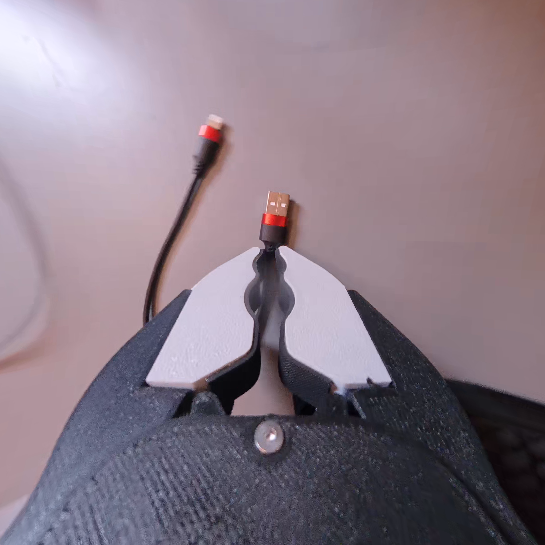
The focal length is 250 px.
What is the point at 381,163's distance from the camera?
139mm

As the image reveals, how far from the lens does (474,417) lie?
0.456 ft

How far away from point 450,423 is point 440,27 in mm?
185

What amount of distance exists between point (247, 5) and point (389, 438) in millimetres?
195

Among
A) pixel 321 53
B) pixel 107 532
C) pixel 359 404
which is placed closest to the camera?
pixel 107 532

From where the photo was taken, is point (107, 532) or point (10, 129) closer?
point (107, 532)

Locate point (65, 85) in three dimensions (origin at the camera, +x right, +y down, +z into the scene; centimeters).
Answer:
(-11.4, -10.4, 13.4)

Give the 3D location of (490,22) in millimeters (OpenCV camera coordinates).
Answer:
(115, -132, 128)

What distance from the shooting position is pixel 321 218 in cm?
14.4

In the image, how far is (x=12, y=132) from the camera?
138 mm

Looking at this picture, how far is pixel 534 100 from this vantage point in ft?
0.438

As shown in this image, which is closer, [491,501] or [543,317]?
[491,501]

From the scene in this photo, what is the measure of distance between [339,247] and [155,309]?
0.117 m

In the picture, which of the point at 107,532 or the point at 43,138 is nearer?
the point at 107,532

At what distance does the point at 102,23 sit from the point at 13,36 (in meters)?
0.050

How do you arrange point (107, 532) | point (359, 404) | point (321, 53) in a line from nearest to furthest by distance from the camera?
point (107, 532) → point (359, 404) → point (321, 53)

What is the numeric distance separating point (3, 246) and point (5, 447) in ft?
0.433

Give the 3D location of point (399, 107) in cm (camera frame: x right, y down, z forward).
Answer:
(7.1, -9.1, 13.5)

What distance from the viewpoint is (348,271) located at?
14.8 cm

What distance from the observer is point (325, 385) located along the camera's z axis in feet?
0.217

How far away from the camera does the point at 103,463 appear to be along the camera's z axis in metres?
0.047

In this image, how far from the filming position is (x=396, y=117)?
0.136 m

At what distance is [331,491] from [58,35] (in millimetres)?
226
